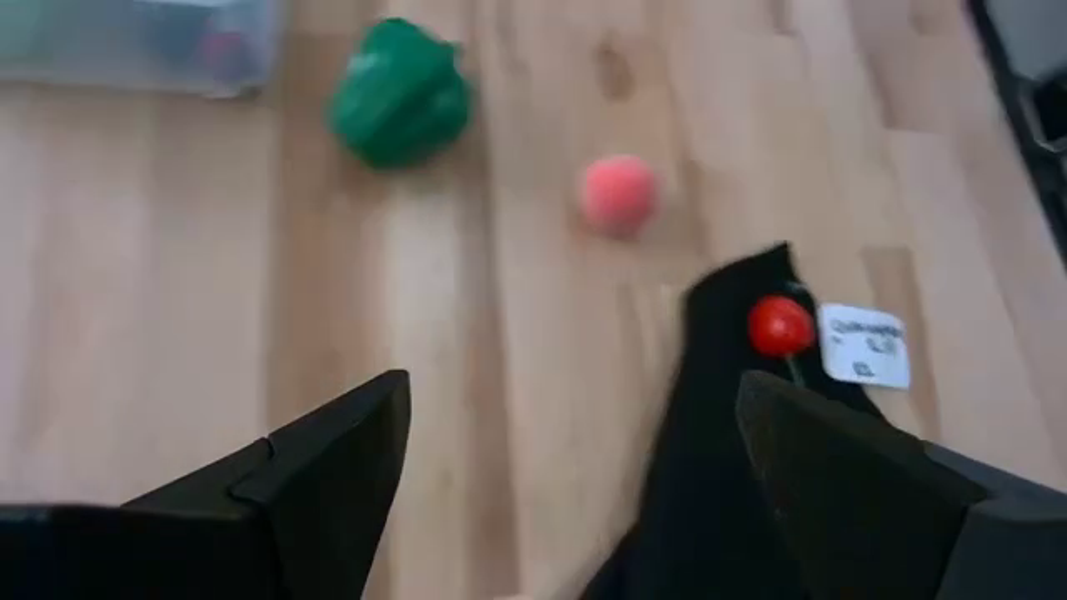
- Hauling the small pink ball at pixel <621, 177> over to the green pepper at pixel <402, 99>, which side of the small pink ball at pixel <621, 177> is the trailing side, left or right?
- Right.
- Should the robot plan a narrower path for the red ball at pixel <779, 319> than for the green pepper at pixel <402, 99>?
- Yes.
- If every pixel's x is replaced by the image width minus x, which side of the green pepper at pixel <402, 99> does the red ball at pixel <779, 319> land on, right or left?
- Left.
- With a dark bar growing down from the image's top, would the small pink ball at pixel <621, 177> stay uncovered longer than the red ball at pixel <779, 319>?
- No.
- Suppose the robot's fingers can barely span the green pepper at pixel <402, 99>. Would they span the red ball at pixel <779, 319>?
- Yes.
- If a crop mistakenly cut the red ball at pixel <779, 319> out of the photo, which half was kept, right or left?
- Left.
